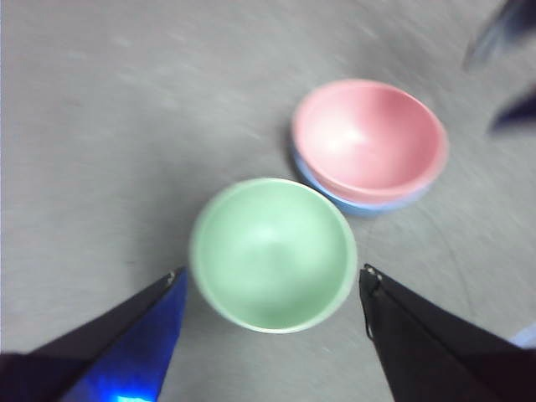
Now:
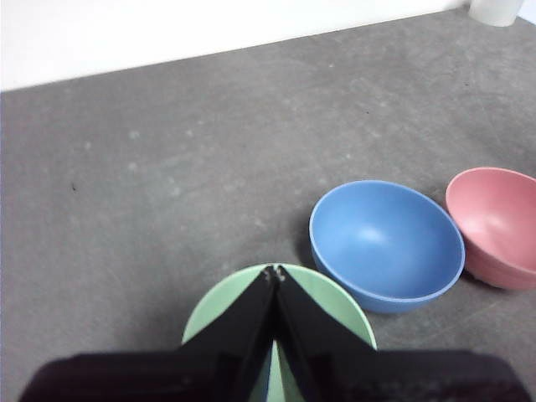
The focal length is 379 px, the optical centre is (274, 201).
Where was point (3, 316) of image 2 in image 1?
[37, 226]
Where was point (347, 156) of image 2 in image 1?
[342, 62]
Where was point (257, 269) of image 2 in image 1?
[252, 184]
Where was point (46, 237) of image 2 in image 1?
[61, 154]
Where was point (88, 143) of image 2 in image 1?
[83, 56]
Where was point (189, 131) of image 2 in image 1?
[182, 39]
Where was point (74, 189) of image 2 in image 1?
[78, 106]
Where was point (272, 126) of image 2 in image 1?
[266, 29]
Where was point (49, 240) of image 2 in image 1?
[64, 158]
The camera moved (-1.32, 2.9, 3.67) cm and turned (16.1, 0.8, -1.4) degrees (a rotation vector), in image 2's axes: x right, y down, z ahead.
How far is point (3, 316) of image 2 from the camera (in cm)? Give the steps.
Same point in image 1: (37, 226)
Lens distortion: small
Corrected for the turn = (37, 226) rotated by (-16.1, -0.8, 1.4) degrees = (13, 332)
Parallax in y = 332 − 316 = 16 px
Pixels from centre = 332 − 201 = 131 px
Depth = (focal length × move down − pixels from centre × move ahead) / parallax = (379 × 2.9 − 131 × 3.67) / 16 = (1099.1 − 480.77) / 16 = 618.33 / 16 = 38.6 cm
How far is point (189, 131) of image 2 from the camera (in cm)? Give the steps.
Same point in image 1: (182, 39)
Lens distortion: small
Corrected for the turn = (182, 39) rotated by (-16.1, -0.8, 1.4) degrees = (186, 152)
Parallax in y = 152 − 131 = 21 px
Pixels from centre = 152 − 201 = -49 px
Depth = (focal length × move down − pixels from centre × move ahead) / parallax = (379 × 2.9 − (-49) × 3.67) / 21 = (1099.1 − (-179.83)) / 21 = 1278.93 / 21 = 60.9 cm
